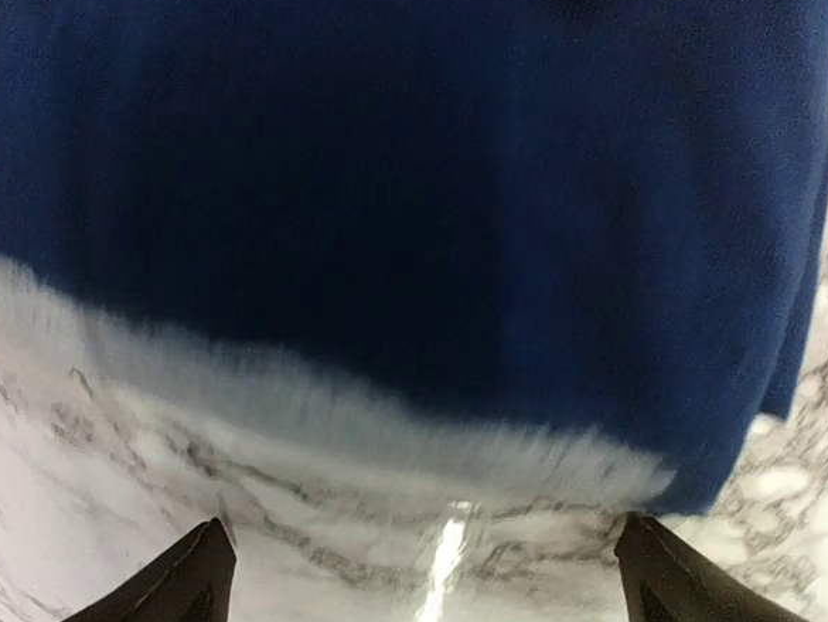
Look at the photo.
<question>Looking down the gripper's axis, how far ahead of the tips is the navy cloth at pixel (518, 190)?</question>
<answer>0.6 in along the approach axis.</answer>
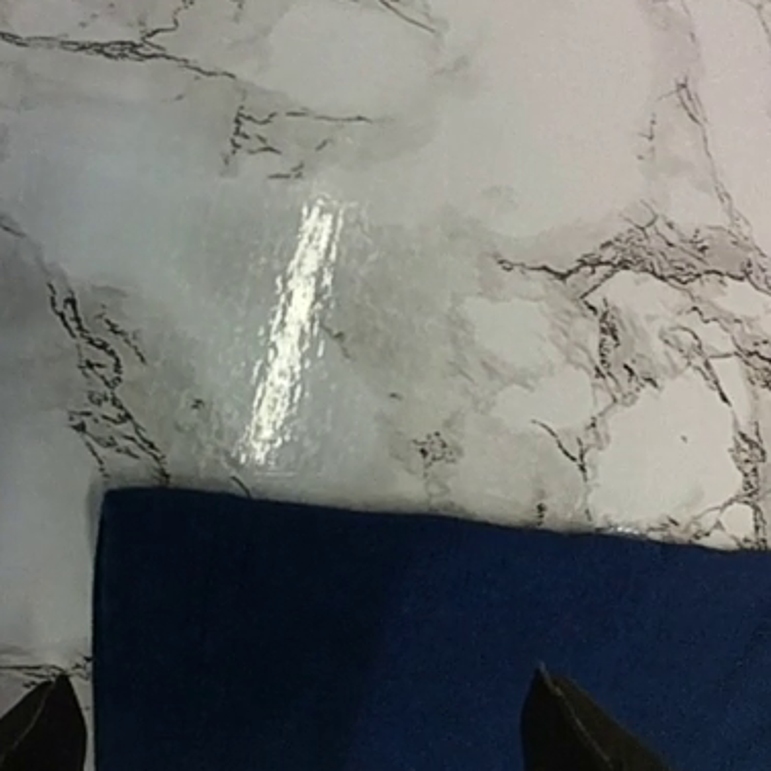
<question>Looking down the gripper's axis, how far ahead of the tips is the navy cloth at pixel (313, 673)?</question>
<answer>1.3 in along the approach axis.</answer>
